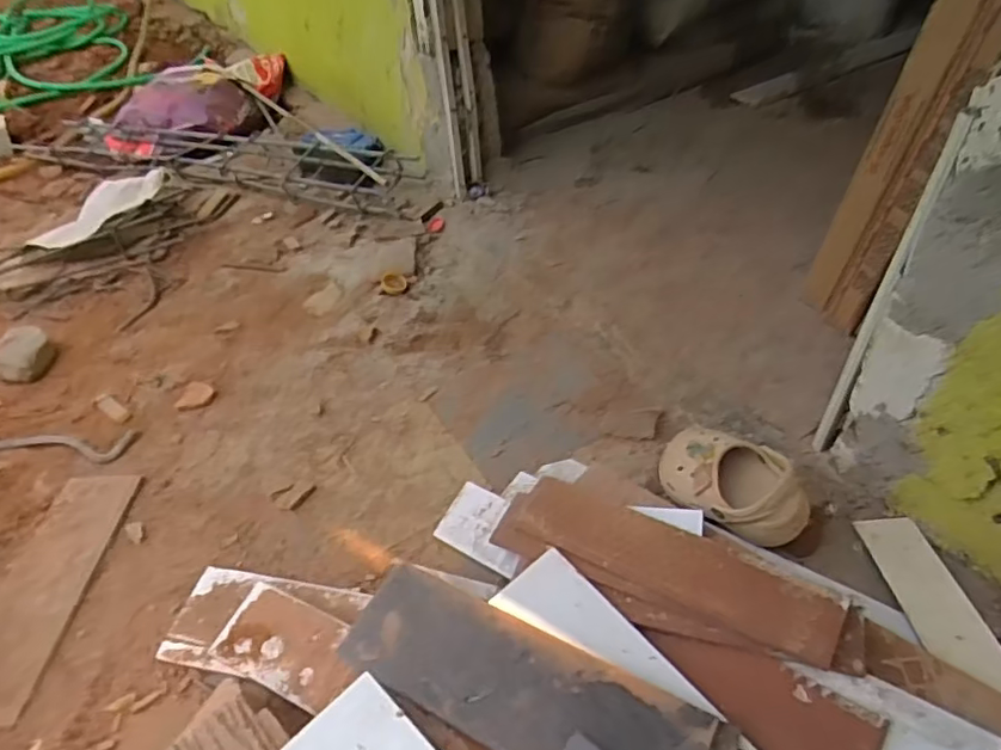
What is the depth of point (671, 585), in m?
0.607
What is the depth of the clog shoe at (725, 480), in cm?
68.5
